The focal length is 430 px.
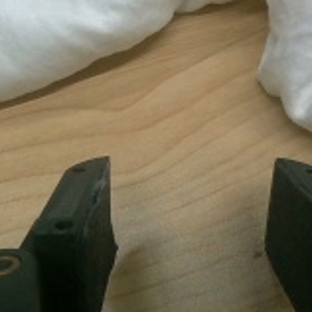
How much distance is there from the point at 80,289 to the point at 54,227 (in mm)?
12

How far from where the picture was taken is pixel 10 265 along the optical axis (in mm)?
69

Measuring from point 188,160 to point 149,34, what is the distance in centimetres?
5.1

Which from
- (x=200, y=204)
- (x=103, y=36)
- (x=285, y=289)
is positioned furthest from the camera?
(x=103, y=36)

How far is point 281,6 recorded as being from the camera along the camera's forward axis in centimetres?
13.1

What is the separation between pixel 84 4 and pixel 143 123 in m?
0.044

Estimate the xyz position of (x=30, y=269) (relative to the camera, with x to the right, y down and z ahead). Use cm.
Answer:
(-2.0, 1.8, 6.7)

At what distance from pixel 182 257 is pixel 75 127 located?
0.059 metres

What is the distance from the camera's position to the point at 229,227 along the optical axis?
11.7cm

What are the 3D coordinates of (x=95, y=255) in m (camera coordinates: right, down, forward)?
(-0.012, 0.019, 0.082)

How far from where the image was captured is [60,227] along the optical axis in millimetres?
74

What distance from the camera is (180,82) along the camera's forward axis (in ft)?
0.487

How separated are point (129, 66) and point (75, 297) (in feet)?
0.329

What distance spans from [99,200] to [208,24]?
9.8cm

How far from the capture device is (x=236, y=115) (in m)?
0.137

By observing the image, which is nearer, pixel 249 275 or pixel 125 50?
pixel 249 275

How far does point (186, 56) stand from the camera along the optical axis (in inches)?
6.08

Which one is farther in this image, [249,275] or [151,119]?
[151,119]

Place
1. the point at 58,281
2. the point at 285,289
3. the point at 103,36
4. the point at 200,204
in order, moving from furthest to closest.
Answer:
1. the point at 103,36
2. the point at 200,204
3. the point at 285,289
4. the point at 58,281

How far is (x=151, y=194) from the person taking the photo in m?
0.126

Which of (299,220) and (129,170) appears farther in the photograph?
(129,170)

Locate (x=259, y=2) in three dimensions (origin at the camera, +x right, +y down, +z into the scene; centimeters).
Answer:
(3.9, -5.7, 16.4)

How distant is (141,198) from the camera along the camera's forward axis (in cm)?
12.5
